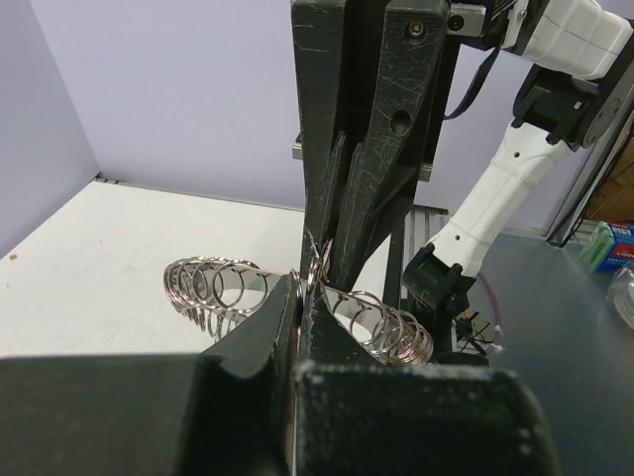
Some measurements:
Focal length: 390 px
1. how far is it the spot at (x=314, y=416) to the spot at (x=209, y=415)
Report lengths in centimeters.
Around 1.4 cm
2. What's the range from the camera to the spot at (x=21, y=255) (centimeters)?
Around 71.6 cm
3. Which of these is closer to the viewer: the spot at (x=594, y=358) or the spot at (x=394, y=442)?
The spot at (x=394, y=442)
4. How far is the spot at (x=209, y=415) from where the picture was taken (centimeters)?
Around 3.9 cm
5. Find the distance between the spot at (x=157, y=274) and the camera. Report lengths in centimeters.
Around 69.2 cm
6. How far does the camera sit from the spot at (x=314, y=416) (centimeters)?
Around 3.1 cm
